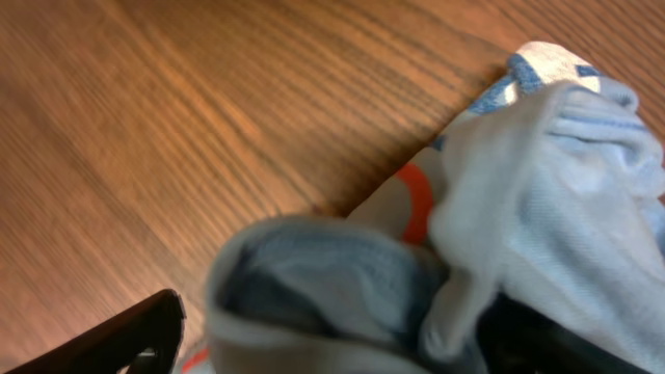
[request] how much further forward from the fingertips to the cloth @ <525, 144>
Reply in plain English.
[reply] That'd be 1.2 cm.
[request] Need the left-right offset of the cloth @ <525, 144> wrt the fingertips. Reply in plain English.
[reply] Probably 5.1 cm to the right.
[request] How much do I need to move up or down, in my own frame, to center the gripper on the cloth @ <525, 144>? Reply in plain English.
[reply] Offset is 4.5 cm up.
